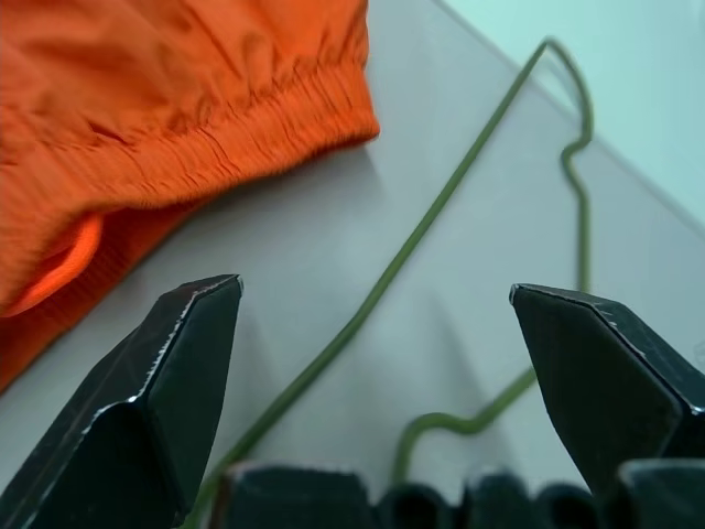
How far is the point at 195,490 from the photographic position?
6.9 centimetres

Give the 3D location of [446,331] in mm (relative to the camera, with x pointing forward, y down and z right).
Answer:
(150, 23, 34)

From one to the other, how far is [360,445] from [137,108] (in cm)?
11.6

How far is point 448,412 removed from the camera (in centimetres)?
13.8

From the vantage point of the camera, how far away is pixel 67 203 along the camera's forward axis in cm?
9.8

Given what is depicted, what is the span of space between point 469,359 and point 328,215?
0.228 feet

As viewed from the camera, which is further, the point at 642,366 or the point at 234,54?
the point at 234,54

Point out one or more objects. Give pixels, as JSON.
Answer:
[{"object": "thin wire hanger", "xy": [437, 206]}]

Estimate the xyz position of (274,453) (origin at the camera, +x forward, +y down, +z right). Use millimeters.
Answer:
(116, 51, -19)

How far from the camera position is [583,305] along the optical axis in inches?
3.00

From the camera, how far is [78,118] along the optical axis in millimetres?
115

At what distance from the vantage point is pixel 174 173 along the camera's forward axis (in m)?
0.118

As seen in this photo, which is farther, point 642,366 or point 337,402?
point 337,402

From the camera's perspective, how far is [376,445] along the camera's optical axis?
0.413ft

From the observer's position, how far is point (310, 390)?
0.414 ft

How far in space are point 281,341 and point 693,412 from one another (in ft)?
0.320

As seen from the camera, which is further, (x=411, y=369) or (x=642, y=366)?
(x=411, y=369)

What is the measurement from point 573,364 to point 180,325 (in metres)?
0.069
